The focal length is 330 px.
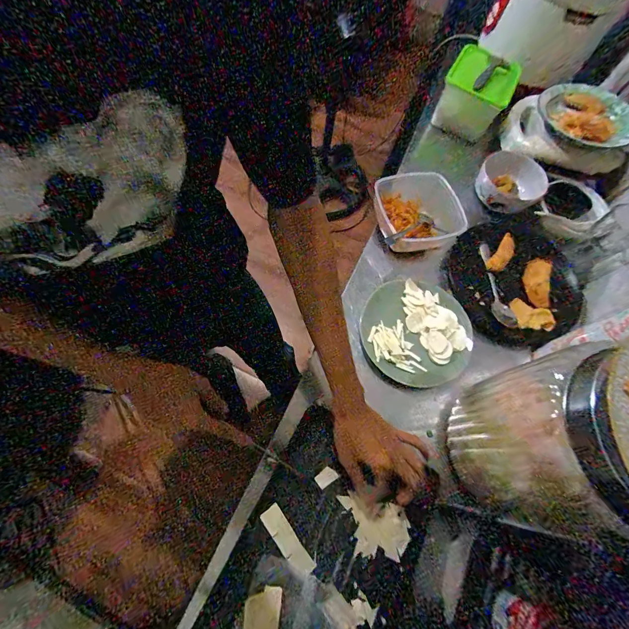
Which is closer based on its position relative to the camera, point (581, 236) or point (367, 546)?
point (367, 546)

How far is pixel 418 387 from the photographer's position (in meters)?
0.56

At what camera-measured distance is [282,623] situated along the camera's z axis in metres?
0.41

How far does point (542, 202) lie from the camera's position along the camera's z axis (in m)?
0.72

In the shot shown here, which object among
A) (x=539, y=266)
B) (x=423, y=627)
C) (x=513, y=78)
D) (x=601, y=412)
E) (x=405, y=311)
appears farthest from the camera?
(x=513, y=78)

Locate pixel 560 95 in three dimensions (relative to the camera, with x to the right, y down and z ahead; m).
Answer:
(0.577, -0.515, 0.772)

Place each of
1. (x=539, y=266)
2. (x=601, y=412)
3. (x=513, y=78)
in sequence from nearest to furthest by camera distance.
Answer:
(x=601, y=412)
(x=539, y=266)
(x=513, y=78)

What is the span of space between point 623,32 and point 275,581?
1.33 metres

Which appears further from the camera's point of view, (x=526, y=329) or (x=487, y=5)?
(x=487, y=5)

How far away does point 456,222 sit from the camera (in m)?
0.67

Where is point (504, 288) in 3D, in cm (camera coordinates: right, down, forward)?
(38.8, -5.2, 67.3)

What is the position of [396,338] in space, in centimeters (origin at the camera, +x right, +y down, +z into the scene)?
(15.1, 4.3, 60.3)

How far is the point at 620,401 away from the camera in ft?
0.92

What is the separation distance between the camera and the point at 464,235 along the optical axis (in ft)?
2.25

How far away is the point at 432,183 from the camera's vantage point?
696 millimetres

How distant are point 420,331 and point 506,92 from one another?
626mm

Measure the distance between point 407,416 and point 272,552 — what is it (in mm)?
297

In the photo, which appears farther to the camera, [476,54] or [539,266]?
[476,54]

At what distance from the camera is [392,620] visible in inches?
16.80

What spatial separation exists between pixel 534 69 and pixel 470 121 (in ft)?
0.61

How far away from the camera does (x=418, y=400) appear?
0.59 meters

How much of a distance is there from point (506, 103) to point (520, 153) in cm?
12.2

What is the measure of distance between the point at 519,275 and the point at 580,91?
508 mm
